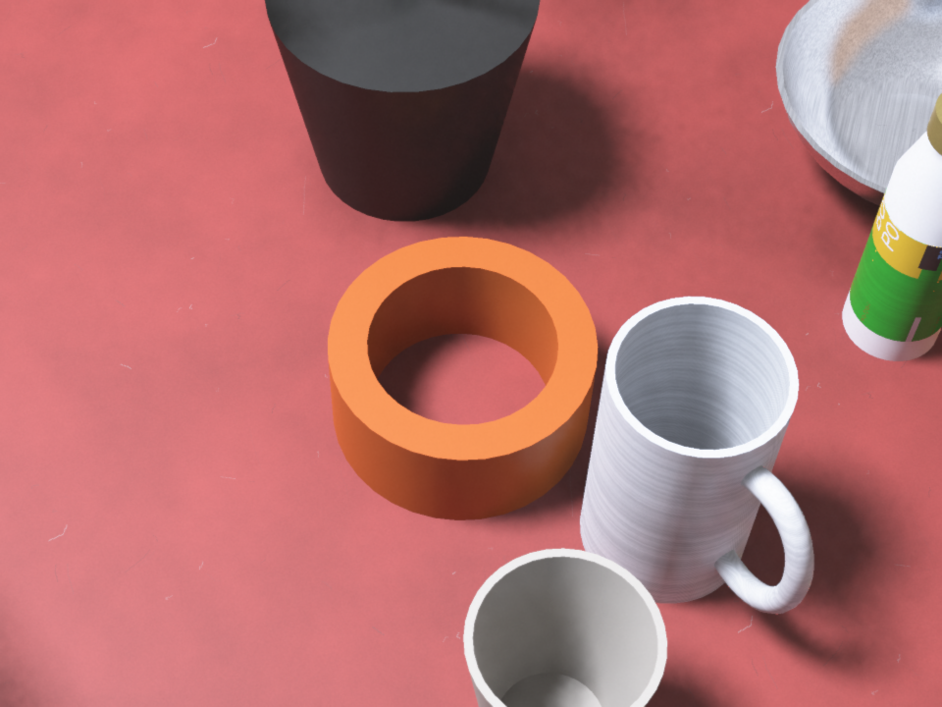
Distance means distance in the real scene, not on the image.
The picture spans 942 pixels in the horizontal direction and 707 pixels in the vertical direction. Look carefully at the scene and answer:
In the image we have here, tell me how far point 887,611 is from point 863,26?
0.299 m

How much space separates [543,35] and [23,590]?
371 millimetres

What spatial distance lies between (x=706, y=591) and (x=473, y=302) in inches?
6.10

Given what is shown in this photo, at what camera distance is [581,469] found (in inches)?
26.50

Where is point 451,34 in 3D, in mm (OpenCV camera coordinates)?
(-8, -130, 667)

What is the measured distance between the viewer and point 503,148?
770 millimetres

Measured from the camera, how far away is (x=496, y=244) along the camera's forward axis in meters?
0.677

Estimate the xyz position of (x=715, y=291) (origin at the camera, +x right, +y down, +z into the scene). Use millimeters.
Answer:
(109, -28, 726)

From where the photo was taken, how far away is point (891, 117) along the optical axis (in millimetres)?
782

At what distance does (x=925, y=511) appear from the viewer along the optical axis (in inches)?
26.24

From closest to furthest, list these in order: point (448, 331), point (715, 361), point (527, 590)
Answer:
point (527, 590)
point (715, 361)
point (448, 331)

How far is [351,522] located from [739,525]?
157 millimetres

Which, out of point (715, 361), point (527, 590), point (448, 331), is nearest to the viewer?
point (527, 590)

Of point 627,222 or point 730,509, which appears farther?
point 627,222

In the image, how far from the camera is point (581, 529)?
654 millimetres

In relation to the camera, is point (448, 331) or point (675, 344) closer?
point (675, 344)

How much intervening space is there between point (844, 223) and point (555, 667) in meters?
0.263

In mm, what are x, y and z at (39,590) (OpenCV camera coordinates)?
(-168, 92, 637)

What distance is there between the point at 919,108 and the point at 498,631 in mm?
363

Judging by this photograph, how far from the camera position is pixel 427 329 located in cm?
70.2

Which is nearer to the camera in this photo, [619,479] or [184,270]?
[619,479]

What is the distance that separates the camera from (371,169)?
2.316 ft

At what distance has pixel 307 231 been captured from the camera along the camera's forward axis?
73.9 cm
